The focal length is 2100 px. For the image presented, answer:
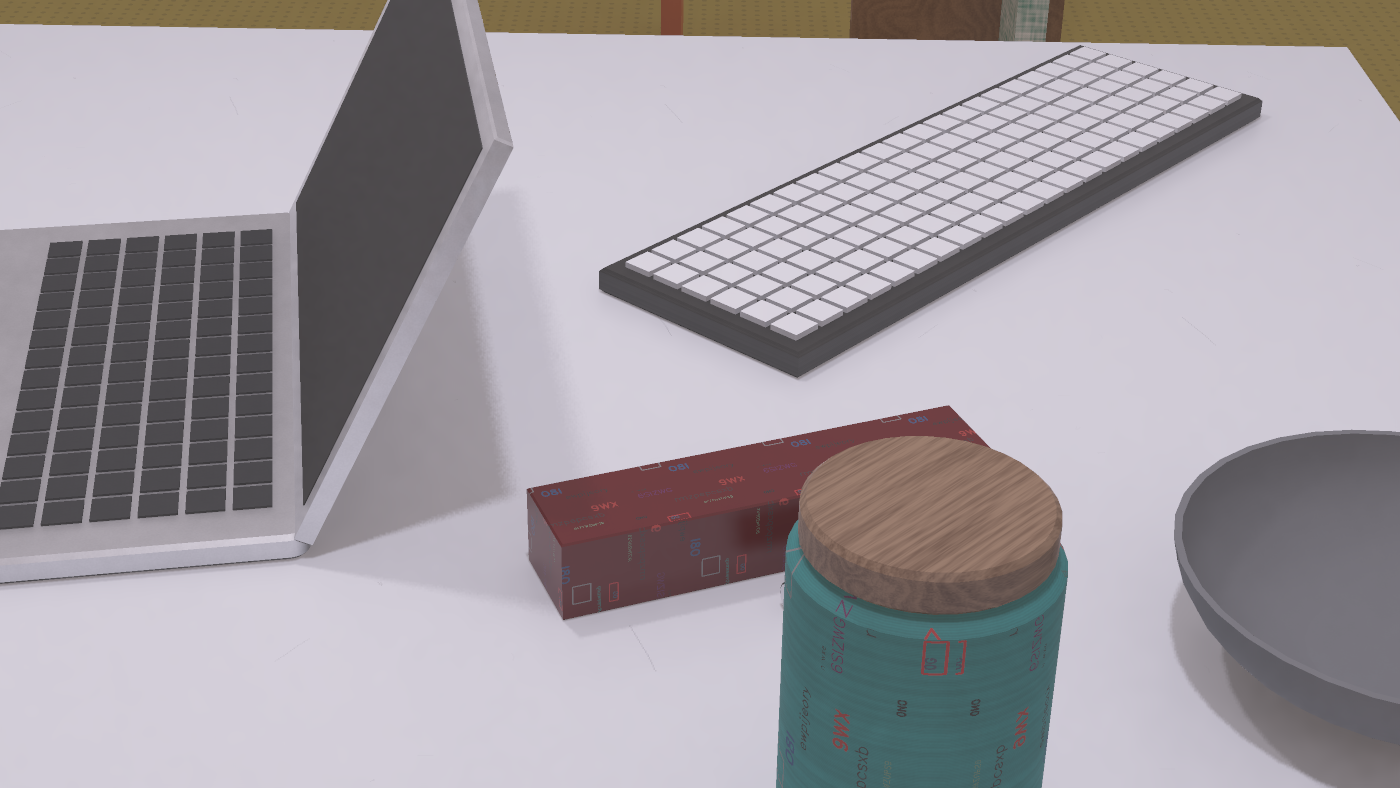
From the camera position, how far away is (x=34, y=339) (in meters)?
0.981

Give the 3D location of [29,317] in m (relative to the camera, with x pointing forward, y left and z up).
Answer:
(1.002, 0.319, 0.036)

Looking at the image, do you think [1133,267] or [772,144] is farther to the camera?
[772,144]

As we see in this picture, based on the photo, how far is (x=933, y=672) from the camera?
0.617 metres

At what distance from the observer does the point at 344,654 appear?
0.798 meters

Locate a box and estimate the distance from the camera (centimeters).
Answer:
(690, 516), 81.9 centimeters

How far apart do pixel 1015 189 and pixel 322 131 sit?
40.5 centimetres

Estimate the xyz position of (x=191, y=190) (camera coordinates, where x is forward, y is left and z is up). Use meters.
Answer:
(1.156, 0.280, 0.112)

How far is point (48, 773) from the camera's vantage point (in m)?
0.737

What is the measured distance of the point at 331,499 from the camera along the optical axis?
0.840 metres

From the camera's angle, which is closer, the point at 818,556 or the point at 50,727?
the point at 818,556

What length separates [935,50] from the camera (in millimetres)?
1356

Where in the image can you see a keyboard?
(924, 207)

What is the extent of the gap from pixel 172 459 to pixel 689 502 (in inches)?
9.03

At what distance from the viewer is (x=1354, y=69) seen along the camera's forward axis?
4.388 ft

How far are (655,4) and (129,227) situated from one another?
2683 millimetres

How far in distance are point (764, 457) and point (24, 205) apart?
1.633 ft

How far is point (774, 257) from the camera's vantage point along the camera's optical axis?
3.477ft

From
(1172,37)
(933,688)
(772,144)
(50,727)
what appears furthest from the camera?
(1172,37)
